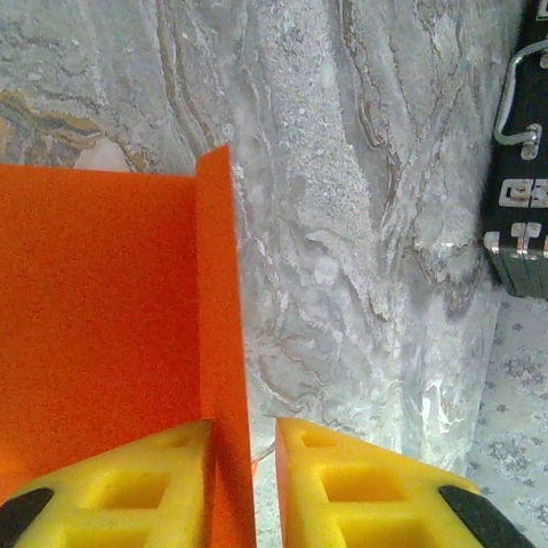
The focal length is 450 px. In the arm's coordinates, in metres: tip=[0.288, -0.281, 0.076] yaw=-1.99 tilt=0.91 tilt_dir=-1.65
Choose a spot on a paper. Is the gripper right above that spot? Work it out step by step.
Paper: at (38, 320)
Spot straight below the gripper: (93, 375)
Gap right in the picture: about -0.014 m
Gap up in the picture: about 0.019 m
Picture right, in the arm's axes = (cos(yaw), sin(yaw)) = (cos(-1.99), sin(-1.99)) = (-0.407, -0.913)
Picture up, in the arm's axes = (-sin(yaw), cos(yaw)) = (0.913, -0.407)
Move = gap right * picture right + gap up * picture up = -0.014 * (-0.407, -0.913) + 0.019 * (0.913, -0.407) = (0.023, 0.005) m
Goal = tip + move = (0.288, -0.281) + (0.023, 0.005) = (0.311, -0.276) m
Distance to move = sqrt(0.023^2 + 0.005^2) = 0.024 m
Lined up (within 0.02 m)? 0.024 >= 0.02, so no
